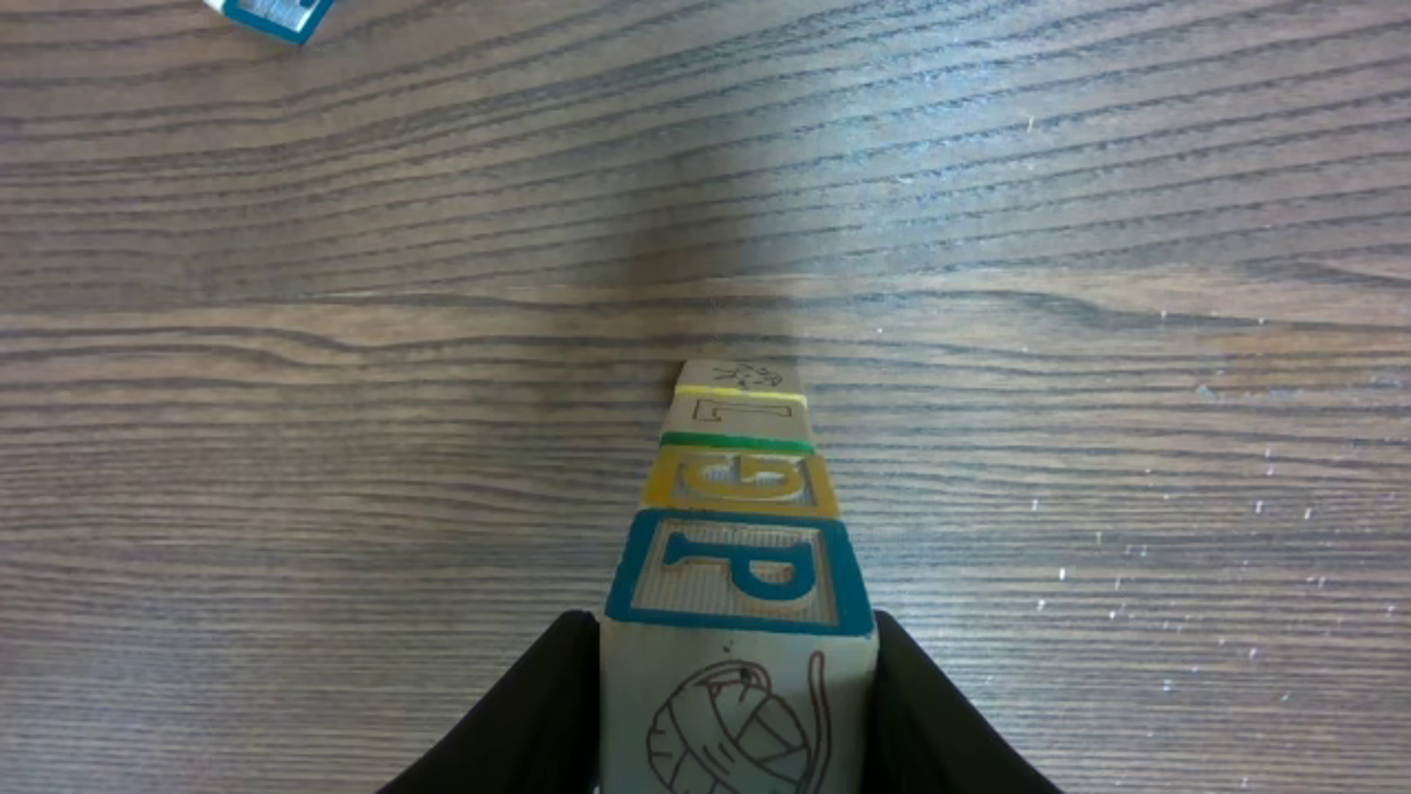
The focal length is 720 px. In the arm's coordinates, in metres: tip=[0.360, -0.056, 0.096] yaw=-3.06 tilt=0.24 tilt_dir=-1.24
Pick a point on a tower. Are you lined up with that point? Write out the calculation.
Tower: pixel (741, 570)
Going straight down, the gripper lands at: (701, 652)
Error right in the image ≈ 0.005 m
Error up in the image ≈ 0.014 m
Image right, in the arm's axes = (cos(yaw), sin(yaw)) = (cos(-3.06), sin(-3.06)) = (-0.997, -0.082)
Image up, in the arm's axes = (-sin(yaw), cos(yaw)) = (0.082, -0.997)
Move = error right × image right + error up × image up = 0.005 × (-0.997, -0.082) + 0.014 × (0.082, -0.997) = (-0.004, -0.014) m
New position = tip + move = (0.360, -0.056) + (-0.004, -0.014) = (0.356, -0.070) m
Distance to move = √((-0.004)² + (-0.014)²) = 0.015 m
Lined up (within 0.02 m)? 0.015 < 0.02, so yes
